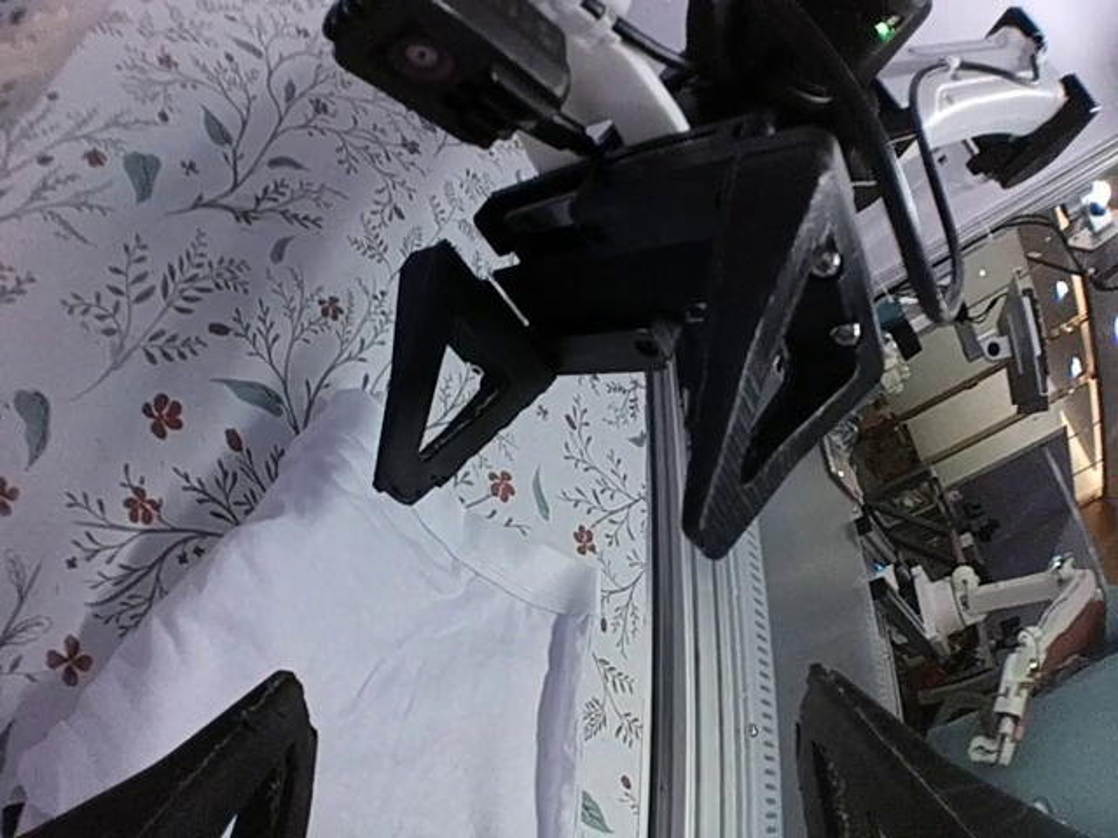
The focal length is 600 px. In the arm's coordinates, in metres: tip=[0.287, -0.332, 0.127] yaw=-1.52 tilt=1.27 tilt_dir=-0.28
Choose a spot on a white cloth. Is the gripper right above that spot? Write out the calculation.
White cloth: pixel (432, 629)
Spot straight below the gripper: (280, 737)
Gap right in the picture ~ 0.054 m
Gap up in the picture ~ 0.054 m
Picture right, in the arm's axes = (cos(yaw), sin(yaw)) = (cos(-1.52), sin(-1.52)) = (0.051, -0.999)
Picture up, in the arm's axes = (-sin(yaw), cos(yaw)) = (0.999, 0.051)
Move = gap right * picture right + gap up * picture up = 0.054 * (0.051, -0.999) + 0.054 * (0.999, 0.051) = (0.057, -0.051) m
Goal = tip + move = (0.287, -0.332) + (0.057, -0.051) = (0.344, -0.383) m
Length of the move = sqrt(0.057**2 + (-0.051)**2) = 0.076 m
Lined up (within 0.02 m)? 0.076 >= 0.02, so no
